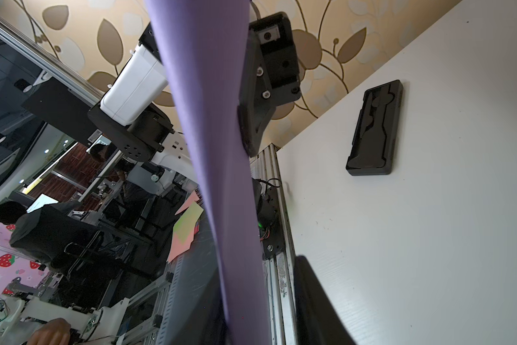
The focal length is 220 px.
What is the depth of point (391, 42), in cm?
69.8
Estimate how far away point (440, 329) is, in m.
0.27
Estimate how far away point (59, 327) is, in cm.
72.2
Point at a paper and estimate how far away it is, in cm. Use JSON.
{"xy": [184, 227], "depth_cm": 98.5}
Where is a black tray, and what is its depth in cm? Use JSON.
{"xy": [370, 160], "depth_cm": 46.8}
